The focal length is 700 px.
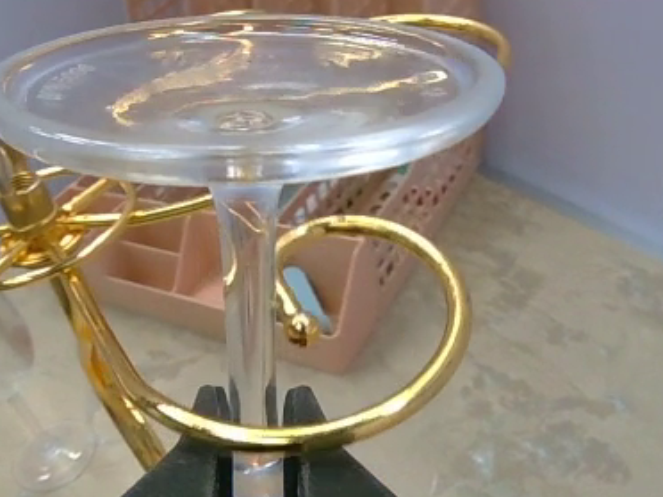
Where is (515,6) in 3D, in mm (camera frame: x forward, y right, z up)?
(649, 159, 209)

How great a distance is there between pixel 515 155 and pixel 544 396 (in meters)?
0.30

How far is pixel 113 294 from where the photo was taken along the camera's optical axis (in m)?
0.64

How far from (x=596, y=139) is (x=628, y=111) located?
4.4 centimetres

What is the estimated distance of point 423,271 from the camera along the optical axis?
2.072 ft

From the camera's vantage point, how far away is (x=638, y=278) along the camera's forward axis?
584 millimetres

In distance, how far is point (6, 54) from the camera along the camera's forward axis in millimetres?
717

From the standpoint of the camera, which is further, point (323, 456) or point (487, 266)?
point (487, 266)

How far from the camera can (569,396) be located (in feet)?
1.64

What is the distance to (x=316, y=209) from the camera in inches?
24.87

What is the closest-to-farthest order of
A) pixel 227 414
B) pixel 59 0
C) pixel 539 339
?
pixel 227 414, pixel 539 339, pixel 59 0

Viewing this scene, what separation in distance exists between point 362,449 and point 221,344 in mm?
169

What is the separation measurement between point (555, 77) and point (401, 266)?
0.704 ft

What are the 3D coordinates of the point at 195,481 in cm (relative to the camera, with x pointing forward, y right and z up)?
(8.9, -1.8, -3.1)

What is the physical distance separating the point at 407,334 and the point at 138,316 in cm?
25.4

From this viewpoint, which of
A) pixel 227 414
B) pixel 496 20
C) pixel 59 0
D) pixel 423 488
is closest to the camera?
pixel 227 414

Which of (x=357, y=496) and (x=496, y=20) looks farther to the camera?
(x=496, y=20)

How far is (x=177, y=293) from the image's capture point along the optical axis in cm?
60.3

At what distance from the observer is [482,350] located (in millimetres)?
548

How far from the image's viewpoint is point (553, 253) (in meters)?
0.62

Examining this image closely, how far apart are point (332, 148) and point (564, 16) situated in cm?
58.9

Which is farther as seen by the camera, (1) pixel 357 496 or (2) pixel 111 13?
(2) pixel 111 13

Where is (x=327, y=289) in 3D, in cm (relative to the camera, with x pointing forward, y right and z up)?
(57.3, -0.4, -3.4)
